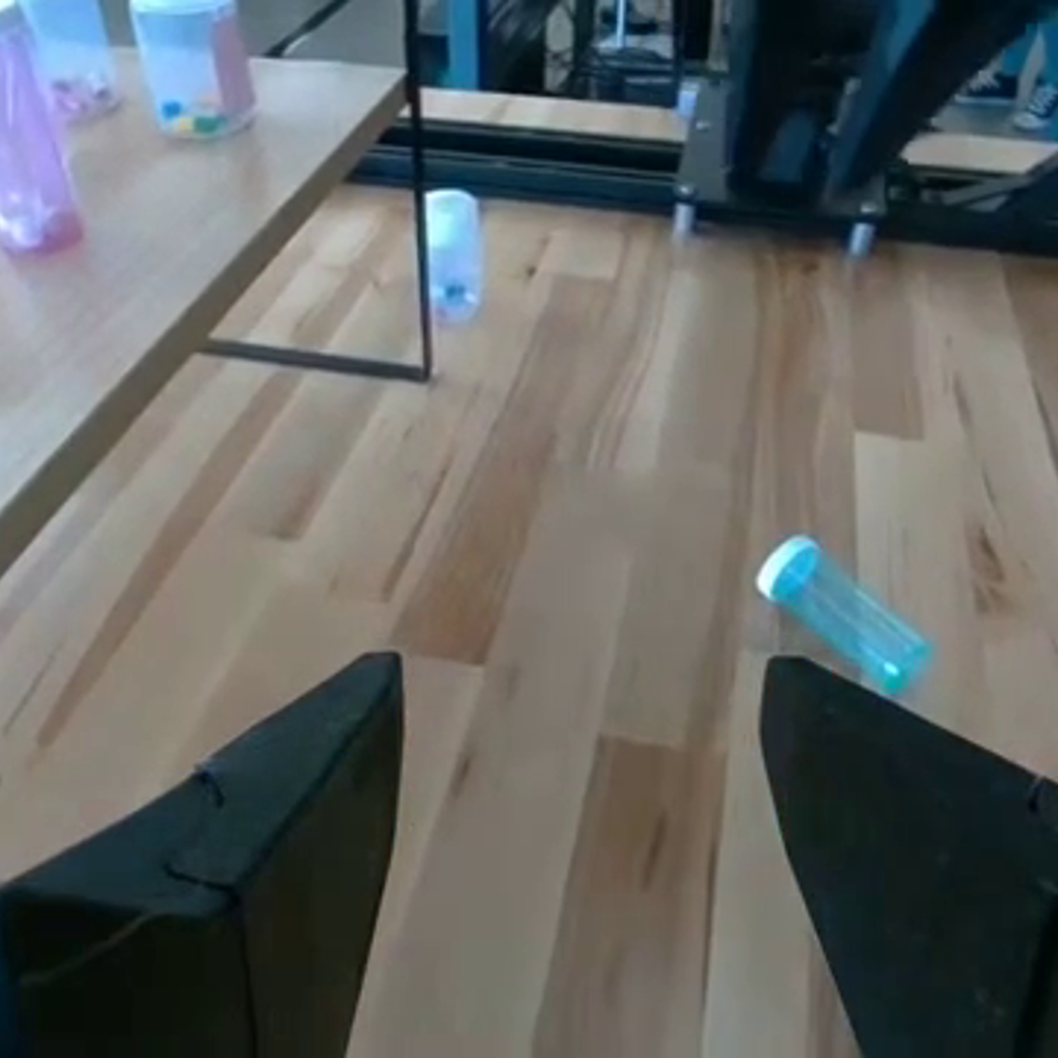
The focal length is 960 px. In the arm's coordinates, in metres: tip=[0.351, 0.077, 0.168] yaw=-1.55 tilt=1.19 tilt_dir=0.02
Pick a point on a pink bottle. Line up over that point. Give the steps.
Pink bottle: at (16, 104)
Going straight down, the gripper lands: below the image
Offset right in the image ≈ -0.139 m
Offset up in the image ≈ 0.186 m
Image right, in the arm's axes = (cos(yaw), sin(yaw)) = (cos(-1.55), sin(-1.55)) = (0.021, -1.000)
Image up, in the arm's axes = (-sin(yaw), cos(yaw)) = (1.000, 0.021)
Move = offset right · image right + offset up · image up = -0.139 · (0.021, -1.000) + 0.186 · (1.000, 0.021) = (0.183, 0.143) m
New position = tip + move = (0.351, 0.077) + (0.183, 0.143) = (0.534, 0.220) m
Distance to move = √(0.183² + 0.143²) = 0.232 m
Already lined up (within 0.02 m)? 0.232 ≥ 0.02, so no
